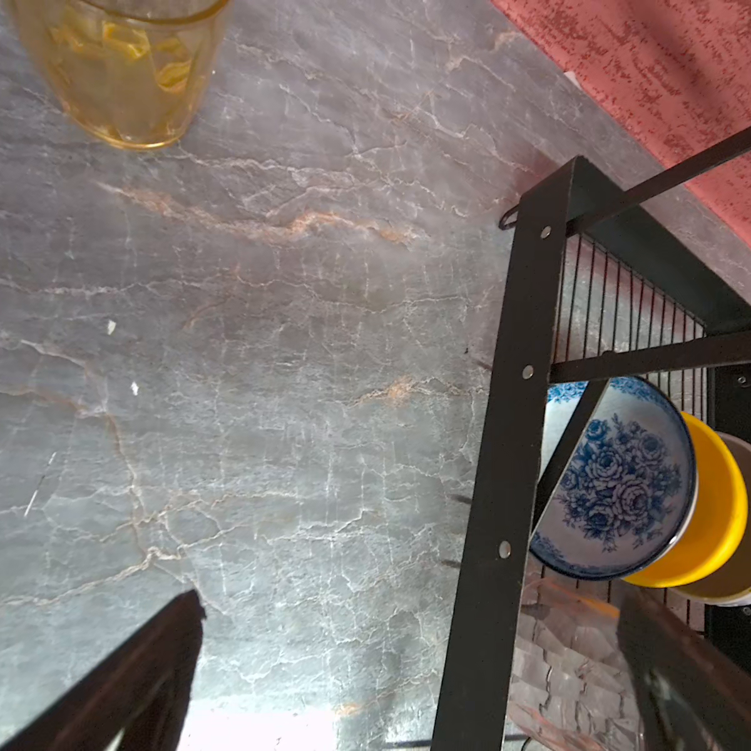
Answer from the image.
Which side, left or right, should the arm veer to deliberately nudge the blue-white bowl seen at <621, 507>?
Right.
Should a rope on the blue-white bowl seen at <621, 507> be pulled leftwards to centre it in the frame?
Yes.
